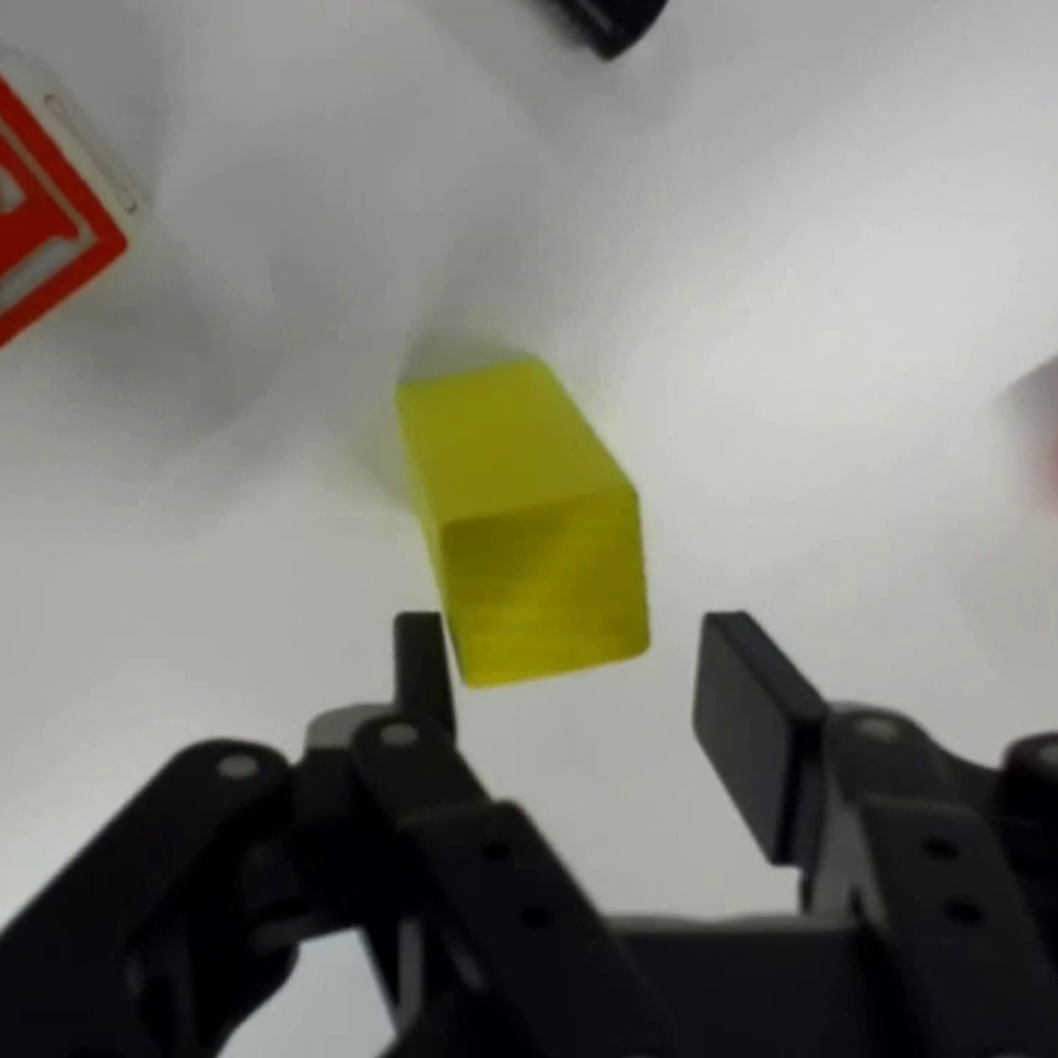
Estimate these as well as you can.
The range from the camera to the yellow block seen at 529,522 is 14.5 centimeters.
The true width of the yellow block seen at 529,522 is 2.8 centimeters.
